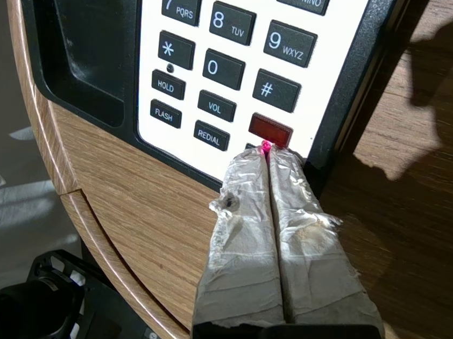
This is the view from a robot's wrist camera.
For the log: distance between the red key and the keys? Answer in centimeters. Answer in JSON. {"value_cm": 2.6}
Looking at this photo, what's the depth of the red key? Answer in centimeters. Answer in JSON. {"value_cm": 11.3}
